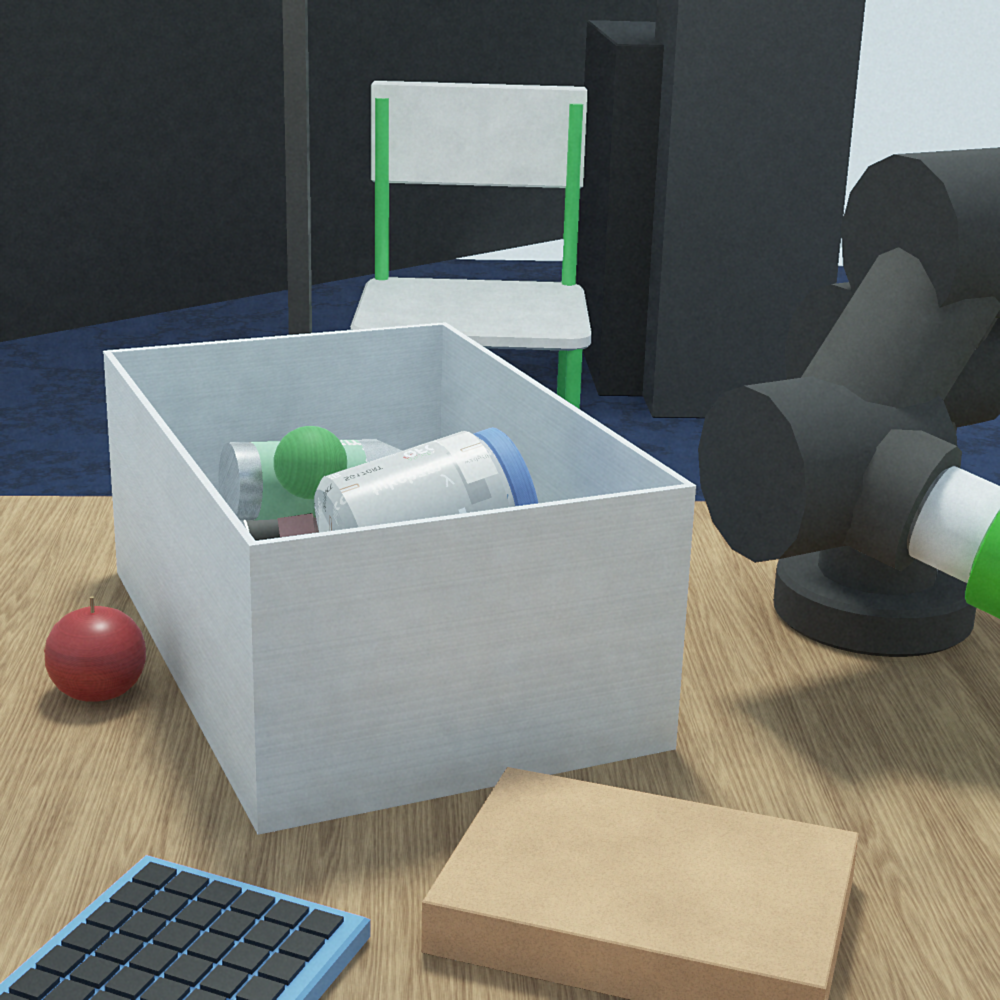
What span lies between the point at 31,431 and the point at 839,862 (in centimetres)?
322.0

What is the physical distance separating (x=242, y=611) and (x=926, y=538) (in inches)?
15.69

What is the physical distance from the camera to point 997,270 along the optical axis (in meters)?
0.982

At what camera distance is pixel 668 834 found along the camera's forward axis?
838 mm

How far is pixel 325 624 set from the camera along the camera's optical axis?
85.5cm

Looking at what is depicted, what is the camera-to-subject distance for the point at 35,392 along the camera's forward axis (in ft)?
13.263

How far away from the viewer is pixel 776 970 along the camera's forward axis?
0.735m

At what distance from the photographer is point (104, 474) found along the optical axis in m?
3.509

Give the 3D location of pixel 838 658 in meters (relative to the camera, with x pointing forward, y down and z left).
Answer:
(1.104, 0.108, -0.230)

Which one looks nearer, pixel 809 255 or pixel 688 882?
pixel 688 882

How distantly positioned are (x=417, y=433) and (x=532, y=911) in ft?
1.821

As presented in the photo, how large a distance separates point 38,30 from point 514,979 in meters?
4.004

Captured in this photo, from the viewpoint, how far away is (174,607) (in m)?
1.020

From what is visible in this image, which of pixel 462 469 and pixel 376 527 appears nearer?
pixel 376 527

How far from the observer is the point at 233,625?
34.46 inches

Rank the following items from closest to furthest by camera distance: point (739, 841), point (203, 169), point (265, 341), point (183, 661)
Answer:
point (739, 841) → point (183, 661) → point (265, 341) → point (203, 169)

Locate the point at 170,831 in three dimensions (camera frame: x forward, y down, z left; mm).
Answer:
(882, 180, 179)
